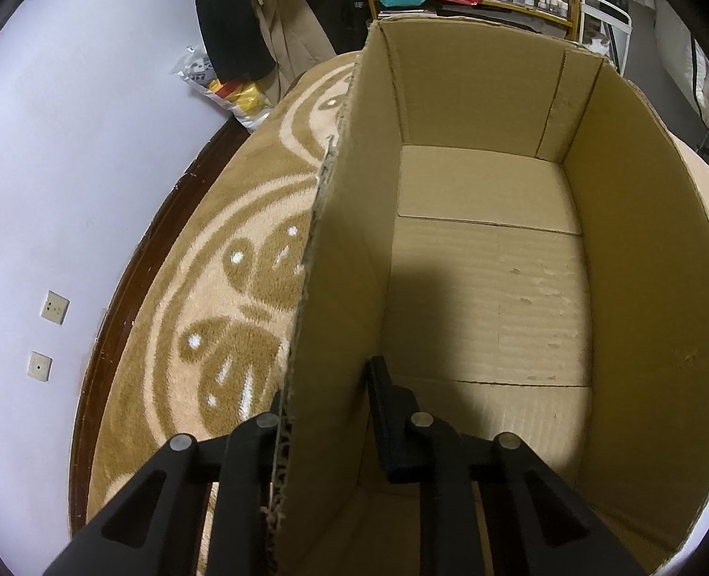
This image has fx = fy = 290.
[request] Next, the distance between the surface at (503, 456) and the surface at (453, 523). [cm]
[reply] 2.6
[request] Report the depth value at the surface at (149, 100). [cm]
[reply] 60.4
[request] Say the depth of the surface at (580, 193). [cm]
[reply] 15.2
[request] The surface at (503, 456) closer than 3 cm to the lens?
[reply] no
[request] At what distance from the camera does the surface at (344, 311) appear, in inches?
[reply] 3.5
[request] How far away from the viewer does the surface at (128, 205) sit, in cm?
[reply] 70.6
